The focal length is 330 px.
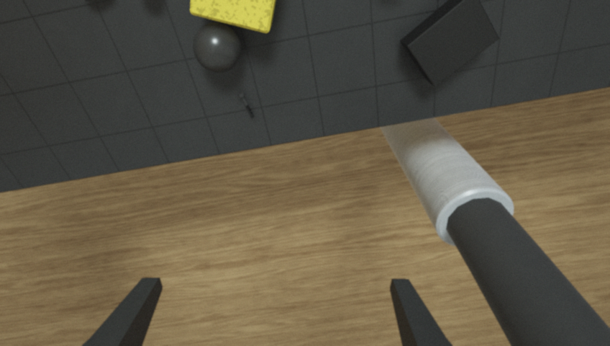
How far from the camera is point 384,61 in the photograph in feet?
1.00

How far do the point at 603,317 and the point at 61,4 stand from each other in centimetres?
274.3

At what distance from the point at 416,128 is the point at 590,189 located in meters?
1.42

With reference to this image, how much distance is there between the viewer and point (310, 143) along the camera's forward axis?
4.168 ft

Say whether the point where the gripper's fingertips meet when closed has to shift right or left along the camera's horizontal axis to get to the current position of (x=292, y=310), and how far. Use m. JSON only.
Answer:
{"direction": "left", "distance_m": 0.057}

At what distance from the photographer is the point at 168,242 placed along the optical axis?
1520mm

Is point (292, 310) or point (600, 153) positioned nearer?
point (600, 153)

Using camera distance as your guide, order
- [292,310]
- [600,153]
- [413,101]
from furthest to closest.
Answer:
[292,310] > [600,153] > [413,101]

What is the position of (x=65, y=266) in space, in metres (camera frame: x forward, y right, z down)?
(1.583, -1.156, 0.450)

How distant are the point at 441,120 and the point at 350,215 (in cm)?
55.0

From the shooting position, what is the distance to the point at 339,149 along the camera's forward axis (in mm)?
1289

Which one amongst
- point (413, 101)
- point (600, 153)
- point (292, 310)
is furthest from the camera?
point (292, 310)

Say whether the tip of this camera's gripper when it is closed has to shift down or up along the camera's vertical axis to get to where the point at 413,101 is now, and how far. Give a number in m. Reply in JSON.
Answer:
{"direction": "up", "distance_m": 0.119}

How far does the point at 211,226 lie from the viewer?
147.7 cm

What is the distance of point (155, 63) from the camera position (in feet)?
0.99

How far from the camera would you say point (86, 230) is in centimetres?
146.8

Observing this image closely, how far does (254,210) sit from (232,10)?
1.24m

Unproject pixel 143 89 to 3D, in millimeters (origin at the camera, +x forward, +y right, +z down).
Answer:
(314, -155, -80)

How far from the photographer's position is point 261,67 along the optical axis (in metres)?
0.31

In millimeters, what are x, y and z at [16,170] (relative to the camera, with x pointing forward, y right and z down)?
(356, -313, -3)

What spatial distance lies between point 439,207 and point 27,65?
44.3 cm

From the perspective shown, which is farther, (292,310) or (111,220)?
(292,310)

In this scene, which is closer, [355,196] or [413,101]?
[413,101]

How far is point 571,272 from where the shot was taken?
1708mm

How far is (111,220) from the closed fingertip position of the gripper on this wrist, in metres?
1.56

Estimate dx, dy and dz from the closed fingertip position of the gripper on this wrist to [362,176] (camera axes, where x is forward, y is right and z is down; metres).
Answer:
(1.216, 0.252, -0.034)

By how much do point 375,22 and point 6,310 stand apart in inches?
92.99
